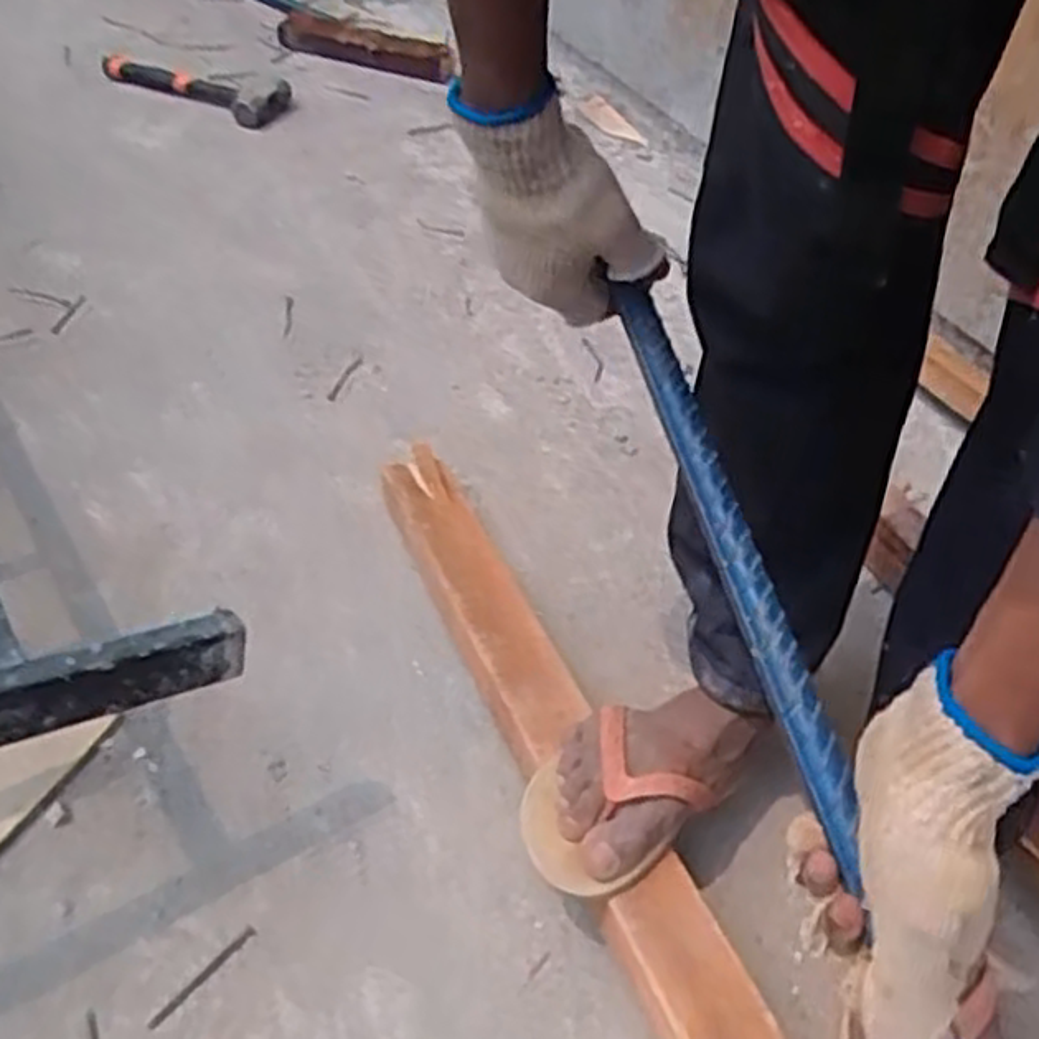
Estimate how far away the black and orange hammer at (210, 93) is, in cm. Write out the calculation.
Opposite edges: (101, 69), (292, 99)
Physical size across the view ≈ 27.9 cm
Size in pixels = sqrt((292 - 101)^2 + (99 - 69)^2) = 193 px
Focal length ≈ 1090 px
Distance from the camera = focal length * physical size / size in pixels = 1090 * 27.9 / 193 = 157.6 cm
